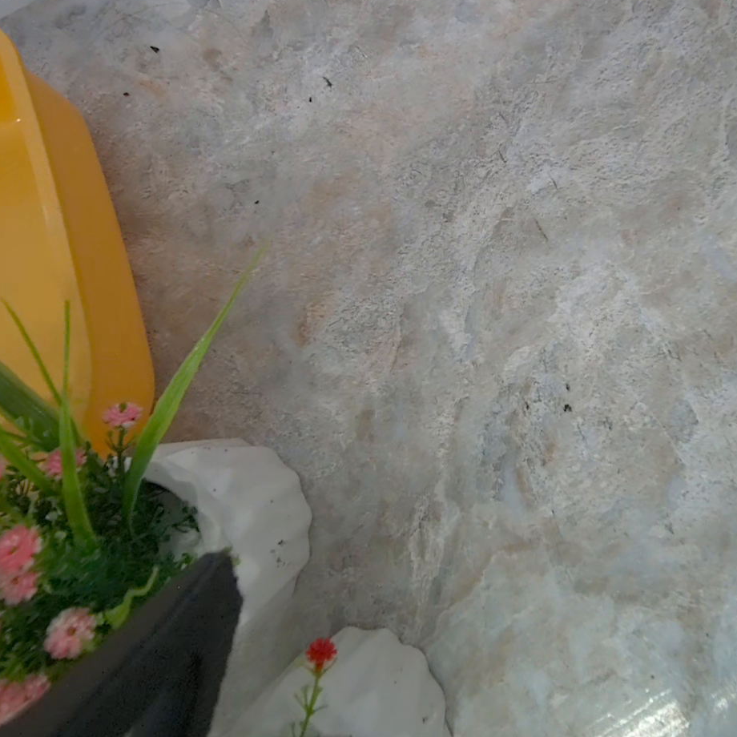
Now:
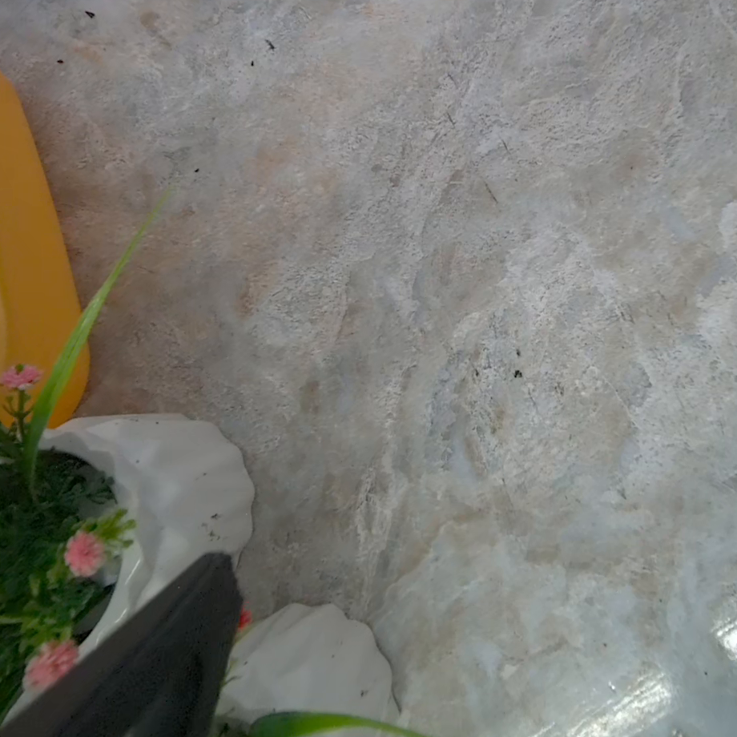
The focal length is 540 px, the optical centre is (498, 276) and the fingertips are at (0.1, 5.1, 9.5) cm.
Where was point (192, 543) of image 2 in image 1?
[263, 569]
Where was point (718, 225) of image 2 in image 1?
out of view
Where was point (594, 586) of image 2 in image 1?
[641, 619]
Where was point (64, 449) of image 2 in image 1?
[151, 480]
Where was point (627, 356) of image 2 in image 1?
[674, 393]
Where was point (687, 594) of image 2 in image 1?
[733, 628]
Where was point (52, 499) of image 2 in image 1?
[144, 528]
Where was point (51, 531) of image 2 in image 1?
[147, 560]
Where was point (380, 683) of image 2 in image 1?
[436, 709]
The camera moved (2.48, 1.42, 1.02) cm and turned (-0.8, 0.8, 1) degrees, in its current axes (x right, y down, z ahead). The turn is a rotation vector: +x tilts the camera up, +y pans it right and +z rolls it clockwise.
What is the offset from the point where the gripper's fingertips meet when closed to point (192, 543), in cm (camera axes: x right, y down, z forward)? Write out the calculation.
In image 1: (263, 569)
Lens distortion: small
With the camera's turn undone = (263, 569) rotated by (0.8, -0.8, -1) degrees = (261, 565)
Parallax in x = 261 − 192 = 69 px
Pixels from centre = 261 − 498 = -237 px
Depth = (focal length × move right − pixels from centre × move ahead) / parallax = (540 × 2.48 − (-237) × 1.02) / 69 = (1339.2 − (-241.74)) / 69 = 1580.94 / 69 = 22.9 cm
Right of the camera ≈ -12.9 cm
Down from the camera ≈ 10.6 cm
From the fingertips = (right, down, depth) − fingertips = (-12.9, 10.6, 22.9) − (0.1, 5.1, 9.5) = (-13.0, 5.5, 13.4) cm
If I closed now, would that point be between the fingertips? no
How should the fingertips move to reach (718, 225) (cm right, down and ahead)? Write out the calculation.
In image 1: out of view, so can't triangulate
Depth ≈ 30.2 cm
Right of the camera ≈ 12.3 cm
Down from the camera ≈ -2.7 cm
From the fingertips = (right, down, depth) − fingertips = (12.3, -2.7, 30.2) − (0.1, 5.1, 9.5) = (12.2, -7.8, 20.7) cm
If I closed now, would that point be between the fingertips? no
